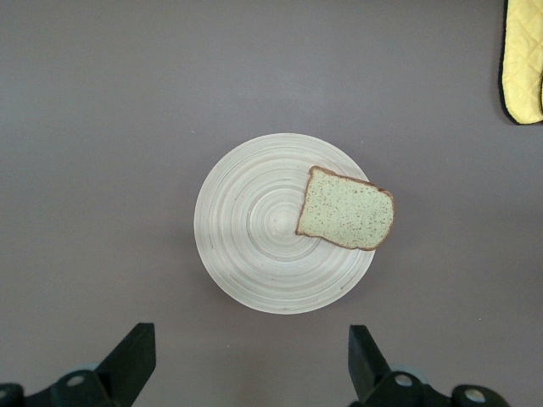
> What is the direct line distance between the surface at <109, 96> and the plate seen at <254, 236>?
approximately 33.8 centimetres
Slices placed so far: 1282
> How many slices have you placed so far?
I have placed 1282 slices so far.
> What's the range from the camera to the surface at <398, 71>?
approximately 52.8 centimetres
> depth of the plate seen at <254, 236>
approximately 56.3 centimetres
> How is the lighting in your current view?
The lighting is soft and fairly even, with only faint shadows.
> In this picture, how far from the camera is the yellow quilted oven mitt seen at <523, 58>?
approximately 50.3 centimetres
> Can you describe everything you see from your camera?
I see a slice of bread lying on a round, whitish plate with a ringed pattern, and the slice hangs slightly over the plate's right edge. A yellow quilted item with dark trim is partly visible in the top right corner. The two dark fingers of my gripper show at the bottom of the view.
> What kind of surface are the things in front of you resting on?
A plain grey surface
